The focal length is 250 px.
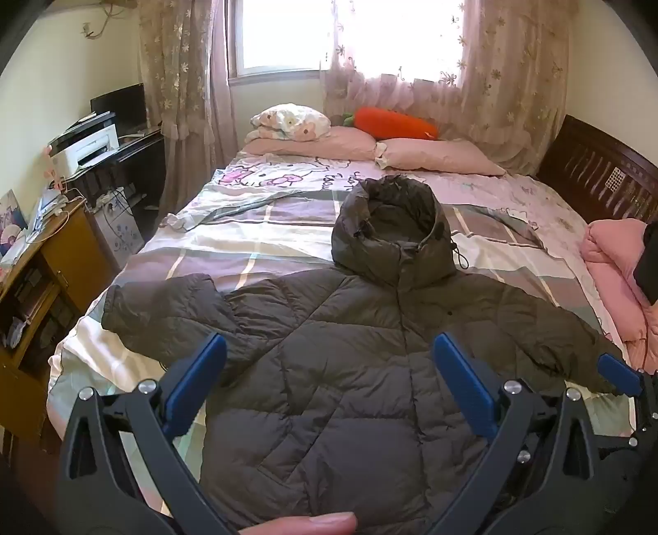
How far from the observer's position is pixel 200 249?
1.946 feet

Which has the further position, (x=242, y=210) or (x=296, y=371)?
(x=242, y=210)

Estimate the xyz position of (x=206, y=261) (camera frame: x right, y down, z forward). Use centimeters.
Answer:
(-29.5, -0.2, 55.8)

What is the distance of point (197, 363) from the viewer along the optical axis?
87mm

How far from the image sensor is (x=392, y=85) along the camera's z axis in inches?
45.10

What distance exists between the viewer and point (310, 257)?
1.890 feet

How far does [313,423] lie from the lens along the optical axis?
0.285 m

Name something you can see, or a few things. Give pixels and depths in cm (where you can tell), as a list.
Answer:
- dark olive-brown hooded puffer jacket (350, 350): 38.0 cm
- orange carrot cushion (395, 124): 118.9 cm
- wooden cabinet (45, 264)
- hood (391, 231): 61.7 cm
- bed (263, 231): 64.9 cm
- printer (86, 148)

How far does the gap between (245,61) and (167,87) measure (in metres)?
0.530

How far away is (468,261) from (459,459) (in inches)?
18.46

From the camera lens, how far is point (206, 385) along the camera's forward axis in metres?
0.090

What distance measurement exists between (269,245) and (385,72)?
3.996 feet

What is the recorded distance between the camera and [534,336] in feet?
1.193

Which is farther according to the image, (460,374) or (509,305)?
(509,305)

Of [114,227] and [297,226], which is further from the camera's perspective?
[114,227]

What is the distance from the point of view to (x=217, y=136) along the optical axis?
4.460ft

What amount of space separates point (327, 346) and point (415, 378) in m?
0.149

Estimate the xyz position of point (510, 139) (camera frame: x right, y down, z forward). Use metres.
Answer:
(1.144, -0.776, 1.148)
